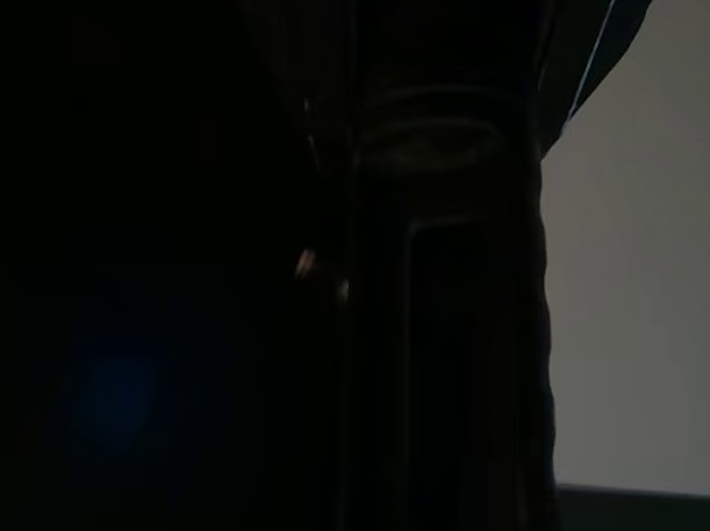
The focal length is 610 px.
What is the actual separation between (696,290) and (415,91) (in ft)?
1.316

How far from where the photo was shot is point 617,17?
0.219ft

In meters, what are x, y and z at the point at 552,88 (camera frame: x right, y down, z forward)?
(0.023, -0.021, 0.070)

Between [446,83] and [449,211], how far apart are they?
0.52 inches

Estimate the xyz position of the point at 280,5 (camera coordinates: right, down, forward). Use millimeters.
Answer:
(-8, -29, 67)

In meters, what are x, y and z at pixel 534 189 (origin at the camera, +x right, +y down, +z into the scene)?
(0.020, -0.008, 0.067)

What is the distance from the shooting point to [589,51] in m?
0.069

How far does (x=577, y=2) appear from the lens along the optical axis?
0.063 meters

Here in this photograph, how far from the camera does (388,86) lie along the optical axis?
0.214ft

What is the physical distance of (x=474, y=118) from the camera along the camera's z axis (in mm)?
63

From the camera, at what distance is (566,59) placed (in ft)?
0.223

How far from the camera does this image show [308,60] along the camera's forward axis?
7.0 centimetres

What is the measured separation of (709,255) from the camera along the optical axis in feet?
1.321

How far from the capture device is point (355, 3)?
0.210 ft

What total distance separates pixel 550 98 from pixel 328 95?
0.026 metres
